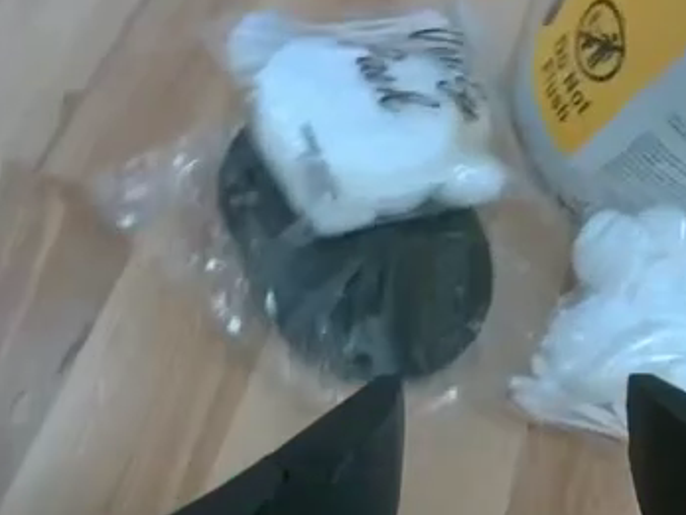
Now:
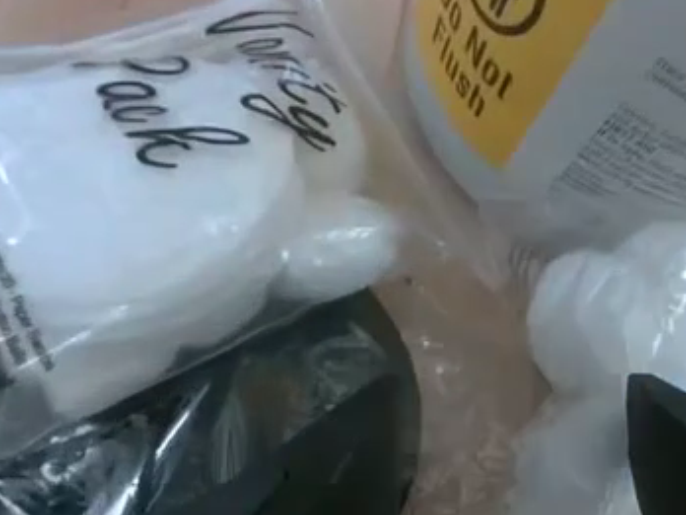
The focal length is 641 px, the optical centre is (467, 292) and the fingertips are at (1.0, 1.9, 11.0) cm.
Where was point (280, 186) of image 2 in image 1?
[449, 136]
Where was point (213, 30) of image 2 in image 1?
[415, 35]
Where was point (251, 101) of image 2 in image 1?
[442, 85]
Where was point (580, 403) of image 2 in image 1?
[595, 296]
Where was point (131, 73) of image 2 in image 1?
[373, 53]
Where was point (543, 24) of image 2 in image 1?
[615, 80]
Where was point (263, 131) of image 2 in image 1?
[445, 103]
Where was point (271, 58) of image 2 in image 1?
[450, 61]
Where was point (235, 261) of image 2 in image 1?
[424, 171]
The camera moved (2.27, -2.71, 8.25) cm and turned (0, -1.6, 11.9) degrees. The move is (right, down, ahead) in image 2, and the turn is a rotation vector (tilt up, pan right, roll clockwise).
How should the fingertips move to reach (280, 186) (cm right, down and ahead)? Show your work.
Same point in image 1: (449, 136)
Lens distortion: small
Corrected for the turn = (449, 136) rotated by (0, 1.6, -11.9) degrees = (435, 141)
Shift in x = 435 − 280 = 155 px
Pixels from centre = 435 − 467 = -32 px
Depth = (focal length × move right − pixels from centre × move ahead) ÷ shift = (641 × 2.27 − (-32) × 8.25) ÷ 155 = (1455.07 − (-264)) ÷ 155 = 1719.07 ÷ 155 = 11.1 cm
Right of the camera = (x − centre x) × depth ÷ focal length = (280 − 467) × 11.1 ÷ 641 = -3.2 cm
Down from the camera = (y − centre y) × depth ÷ focal length = (186 − 292) × 11.1 ÷ 641 = -1.8 cm
Offset = (right, down, depth) − fingertips = (-3.2, -1.8, 11.1) − (1.0, 1.9, 11.0) = (-4.2, -3.7, 0.1) cm
Between the fingers? no
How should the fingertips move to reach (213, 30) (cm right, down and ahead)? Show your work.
Same point in image 1: (415, 35)
Lens distortion: small
Corrected for the turn = (415, 35) rotated by (0, 1.6, -11.9) degrees = (381, 50)
Shift in x = 381 − 213 = 168 px
Pixels from centre = 381 − 467 = -86 px
Depth = (focal length × move right − pixels from centre × move ahead) ÷ shift = (641 × 2.27 − (-86) × 8.25) ÷ 168 = (1455.07 − (-709.5)) ÷ 168 = 2164.57 ÷ 168 = 12.9 cm
Right of the camera = (x − centre x) × depth ÷ focal length = (213 − 467) × 12.9 ÷ 641 = -5.1 cm
Down from the camera = (y − centre y) × depth ÷ focal length = (30 − 292) × 12.9 ÷ 641 = -5.3 cm
Offset = (right, down, depth) − fingertips = (-5.1, -5.3, 12.9) − (1.0, 1.9, 11.0) = (-6.1, -7.2, 1.9) cm
Between the fingers? no
